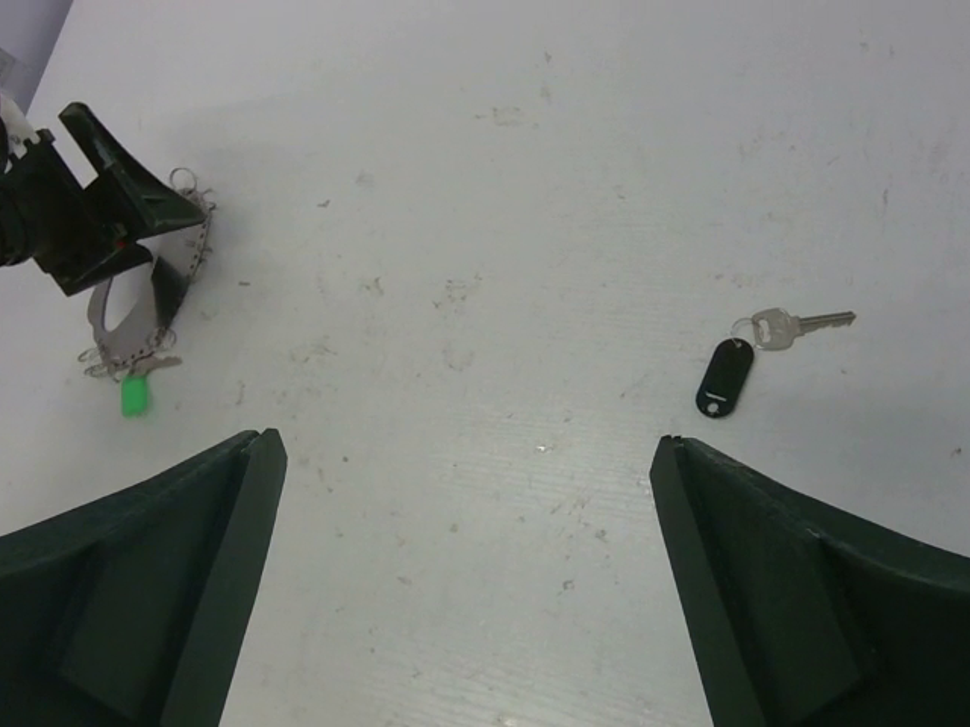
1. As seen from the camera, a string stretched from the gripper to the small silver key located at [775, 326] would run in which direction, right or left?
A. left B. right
B. right
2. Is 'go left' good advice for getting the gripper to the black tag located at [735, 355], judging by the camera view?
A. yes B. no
B. no
